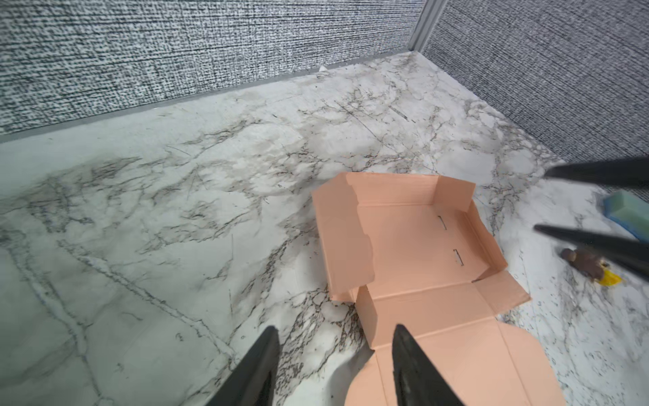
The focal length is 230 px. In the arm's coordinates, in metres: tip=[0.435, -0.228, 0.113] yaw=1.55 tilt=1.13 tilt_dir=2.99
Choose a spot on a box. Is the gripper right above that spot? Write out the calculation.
Box: pixel (415, 261)
Going straight down, the gripper lands at: (296, 359)
Gap right in the image ≈ 0.121 m
Gap up in the image ≈ 0.087 m
Image right, in the arm's axes = (cos(yaw), sin(yaw)) = (cos(1.55), sin(1.55)) = (0.021, 1.000)
Image up, in the arm's axes = (-sin(yaw), cos(yaw)) = (-1.000, 0.021)
Move = gap right * image right + gap up * image up = 0.121 * (0.021, 1.000) + 0.087 * (-1.000, 0.021) = (-0.084, 0.123) m
Goal = tip + move = (0.435, -0.228) + (-0.084, 0.123) = (0.351, -0.105) m
Length of the move = sqrt((-0.084)^2 + 0.123^2) = 0.149 m
Lined up (within 0.02 m)? 0.149 >= 0.02, so no
